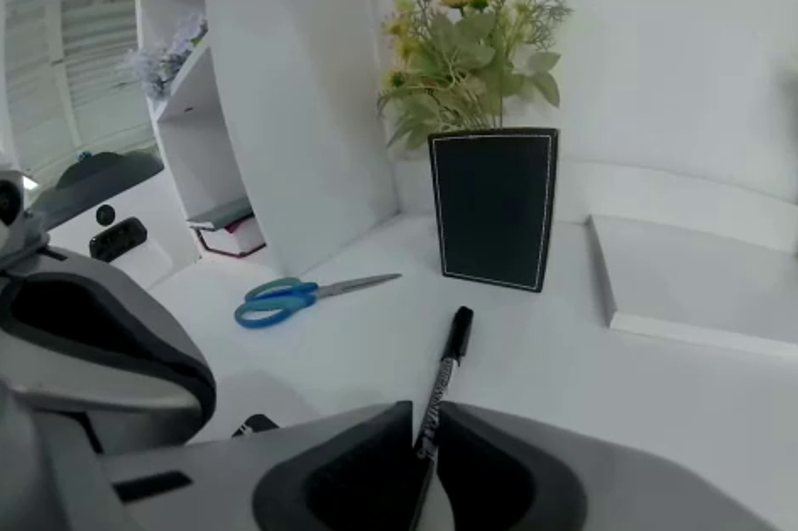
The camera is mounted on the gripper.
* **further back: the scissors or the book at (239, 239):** the book
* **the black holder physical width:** 8.4 cm
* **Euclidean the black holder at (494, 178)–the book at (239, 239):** 31.5 cm
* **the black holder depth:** 16.2 cm
